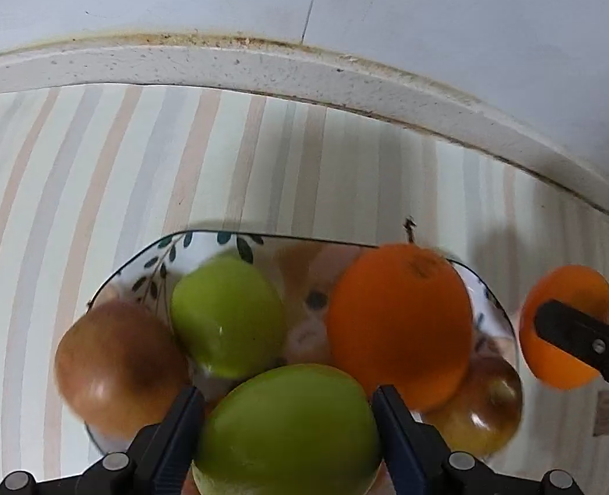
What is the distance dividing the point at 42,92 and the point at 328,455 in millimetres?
334

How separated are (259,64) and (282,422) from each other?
0.756ft

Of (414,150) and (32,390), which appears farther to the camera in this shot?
(414,150)

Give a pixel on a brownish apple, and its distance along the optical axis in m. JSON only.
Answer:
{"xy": [117, 368], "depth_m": 0.120}

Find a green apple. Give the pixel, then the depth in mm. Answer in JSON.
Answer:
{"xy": [286, 444], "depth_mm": 78}

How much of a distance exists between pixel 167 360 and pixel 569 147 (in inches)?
14.36

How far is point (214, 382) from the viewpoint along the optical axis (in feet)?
0.512

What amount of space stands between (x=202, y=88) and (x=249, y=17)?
7.1cm

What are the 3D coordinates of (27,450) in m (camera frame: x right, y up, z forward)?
(-0.184, -0.127, 0.152)

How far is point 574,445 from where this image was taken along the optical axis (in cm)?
22.7

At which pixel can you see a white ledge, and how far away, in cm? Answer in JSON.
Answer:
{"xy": [283, 66], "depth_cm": 23.0}

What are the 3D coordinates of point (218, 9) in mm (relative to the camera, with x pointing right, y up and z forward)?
(-53, 159, 192)

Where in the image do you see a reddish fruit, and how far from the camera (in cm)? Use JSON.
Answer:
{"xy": [481, 406], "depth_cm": 15.6}

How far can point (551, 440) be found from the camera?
0.224m

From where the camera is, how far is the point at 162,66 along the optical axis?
0.745ft

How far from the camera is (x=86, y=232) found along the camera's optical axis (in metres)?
0.204

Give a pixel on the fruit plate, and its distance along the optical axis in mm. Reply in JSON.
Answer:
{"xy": [149, 266], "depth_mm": 183}

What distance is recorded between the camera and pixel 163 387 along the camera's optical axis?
12.9 centimetres

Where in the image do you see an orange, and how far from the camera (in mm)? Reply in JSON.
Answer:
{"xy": [563, 369], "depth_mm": 128}

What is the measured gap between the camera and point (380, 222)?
0.244 meters

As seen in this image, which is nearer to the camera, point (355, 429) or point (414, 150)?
point (355, 429)

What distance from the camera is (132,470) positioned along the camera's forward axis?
0.200 feet

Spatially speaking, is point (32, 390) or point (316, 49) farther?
point (316, 49)
